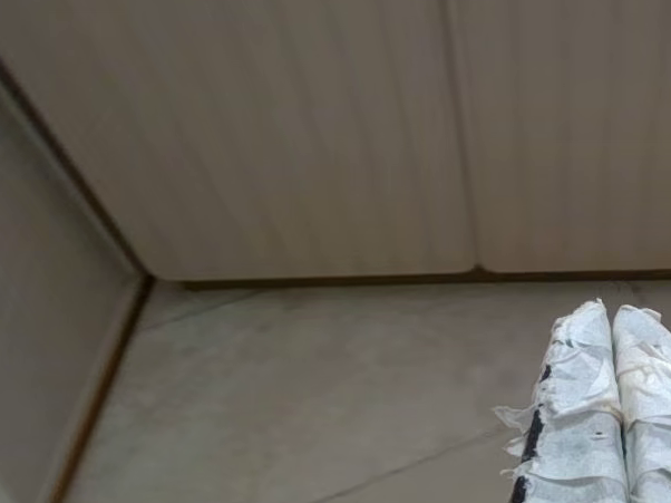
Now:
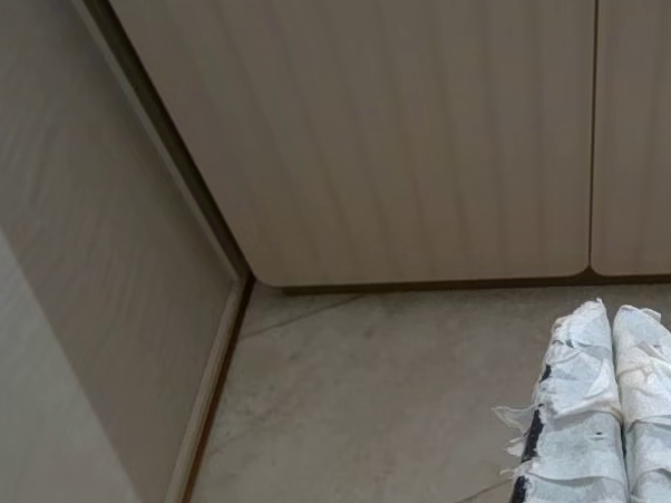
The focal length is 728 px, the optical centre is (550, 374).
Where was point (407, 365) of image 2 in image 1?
[298, 360]
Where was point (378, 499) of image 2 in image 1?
[254, 492]
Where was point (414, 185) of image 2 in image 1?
[290, 181]
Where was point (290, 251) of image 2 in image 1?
[178, 246]
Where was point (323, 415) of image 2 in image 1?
[210, 409]
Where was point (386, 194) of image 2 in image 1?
[264, 190]
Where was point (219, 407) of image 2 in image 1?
[107, 400]
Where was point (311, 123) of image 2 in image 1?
[177, 118]
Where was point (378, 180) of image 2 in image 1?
[253, 175]
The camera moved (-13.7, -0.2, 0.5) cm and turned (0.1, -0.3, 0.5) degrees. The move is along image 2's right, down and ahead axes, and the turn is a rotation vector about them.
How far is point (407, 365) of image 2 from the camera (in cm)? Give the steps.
Match in image 1: (298, 360)
Lens distortion: small
Corrected for the turn = (298, 360) rotated by (-0.1, 0.3, -0.5) degrees = (302, 363)
Disparity in x = 302 - 407 = -105 px
Pixels from centre = 302 - 550 = -248 px
Depth = (focal length * move right - pixels from centre * move ahead) / disparity = (728 * (-13.7) - (-248) * 0.5) / (-105) = (-9973.6 - (-124)) / (-105) = -9849.6 / (-105) = 93.8 cm
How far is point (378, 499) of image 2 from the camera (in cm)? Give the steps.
Match in image 1: (254, 492)
Lens distortion: small
Corrected for the turn = (254, 492) rotated by (-0.1, 0.3, -0.5) degrees = (259, 496)
Disparity in x = 259 - 378 = -119 px
Pixels from centre = 259 - 550 = -291 px
Depth = (focal length * move right - pixels from centre * move ahead) / disparity = (728 * (-13.7) - (-291) * 0.5) / (-119) = (-9973.6 - (-145.5)) / (-119) = -9828.1 / (-119) = 82.6 cm
